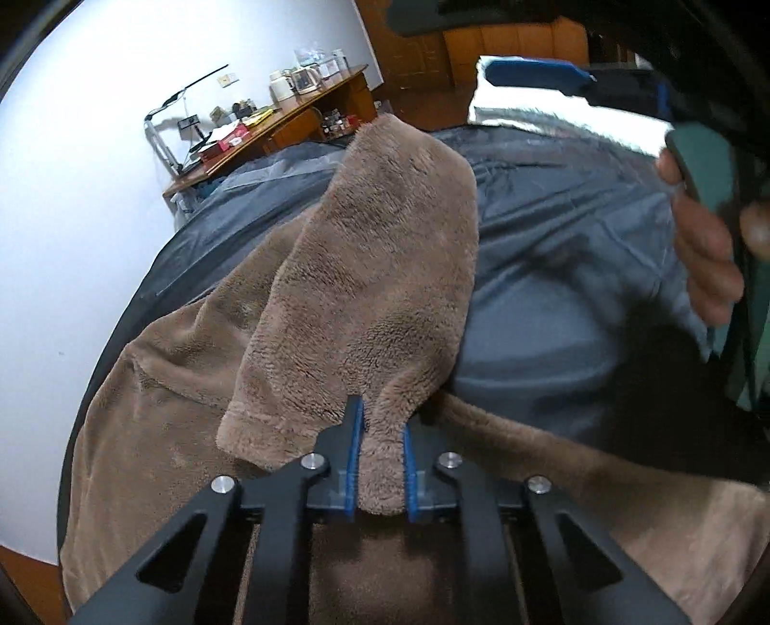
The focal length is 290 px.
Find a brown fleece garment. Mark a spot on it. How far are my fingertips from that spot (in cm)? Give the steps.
Where the fingertips would meet: at (378, 402), depth ≈ 13.1 cm
Brown fleece garment: at (365, 313), depth ≈ 11.7 cm
Forward = object depth - fingertip depth = 11.7 - 13.1 = -1.4 cm
Right of the fingertips ≈ -0.5 cm
Down from the fingertips ≈ -4.0 cm
Straight-line distance = sqrt(forward^2 + right^2 + down^2) = sqrt((-1.4)^2 + (-0.5)^2 + (-4.0)^2) = 4.3 cm
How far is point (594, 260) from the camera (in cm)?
14.6
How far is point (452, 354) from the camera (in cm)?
12.2
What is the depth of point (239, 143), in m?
1.012
